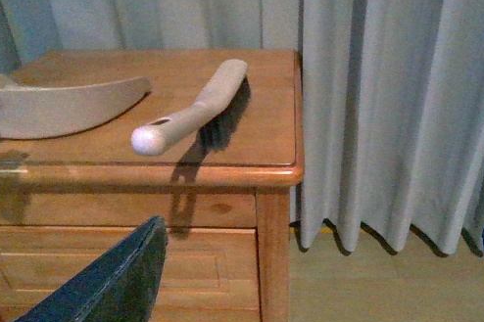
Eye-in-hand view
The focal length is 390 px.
The range from the camera to the brush at (194, 114) is 37.3 centimeters.
The sideways correction needed to align the end effector with the brush at (194, 114) is 10.0 centimeters left.
